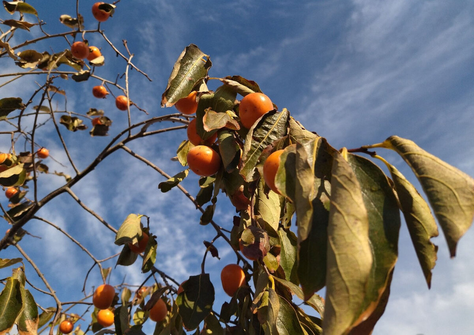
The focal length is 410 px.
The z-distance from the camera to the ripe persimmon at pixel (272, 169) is 52 centimeters.
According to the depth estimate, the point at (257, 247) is 58 centimeters from the camera.
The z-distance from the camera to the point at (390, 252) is 40 centimeters.
